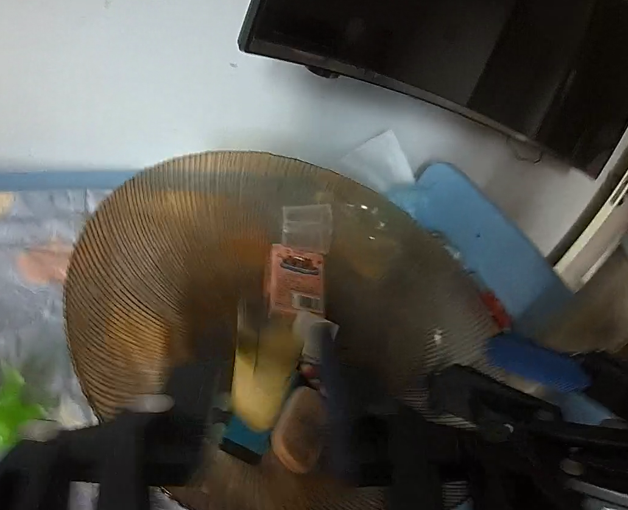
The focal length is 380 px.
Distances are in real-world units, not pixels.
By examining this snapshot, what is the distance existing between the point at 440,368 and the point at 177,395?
21.3cm

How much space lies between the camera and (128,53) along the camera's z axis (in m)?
0.240

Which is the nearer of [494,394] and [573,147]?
[494,394]

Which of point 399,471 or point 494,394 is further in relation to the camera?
point 494,394

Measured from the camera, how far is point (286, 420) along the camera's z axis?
0.639 ft

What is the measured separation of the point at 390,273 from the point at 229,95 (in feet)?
0.706

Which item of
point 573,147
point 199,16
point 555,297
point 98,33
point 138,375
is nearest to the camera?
point 138,375

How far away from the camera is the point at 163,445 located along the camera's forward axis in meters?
0.068

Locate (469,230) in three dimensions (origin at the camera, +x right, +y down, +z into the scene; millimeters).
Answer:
(198, -29, 445)

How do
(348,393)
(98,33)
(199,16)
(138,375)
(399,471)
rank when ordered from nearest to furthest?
1. (399,471)
2. (348,393)
3. (138,375)
4. (98,33)
5. (199,16)

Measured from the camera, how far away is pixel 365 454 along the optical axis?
6.9 cm

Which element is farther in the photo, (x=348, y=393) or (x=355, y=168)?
(x=355, y=168)

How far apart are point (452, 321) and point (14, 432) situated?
29.0 centimetres

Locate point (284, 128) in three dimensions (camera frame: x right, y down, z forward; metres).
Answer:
(-0.029, -0.130, 0.373)

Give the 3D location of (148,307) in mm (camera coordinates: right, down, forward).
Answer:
(-103, 34, 218)

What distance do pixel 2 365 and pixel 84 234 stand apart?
99 millimetres

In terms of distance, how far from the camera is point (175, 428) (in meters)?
0.073

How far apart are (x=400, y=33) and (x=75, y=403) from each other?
31.4cm

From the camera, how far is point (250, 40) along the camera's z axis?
0.624 feet

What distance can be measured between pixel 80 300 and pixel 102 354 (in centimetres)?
2.7

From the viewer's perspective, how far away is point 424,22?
228mm

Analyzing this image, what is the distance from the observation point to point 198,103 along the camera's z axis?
30.7 centimetres

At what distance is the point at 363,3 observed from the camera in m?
0.199
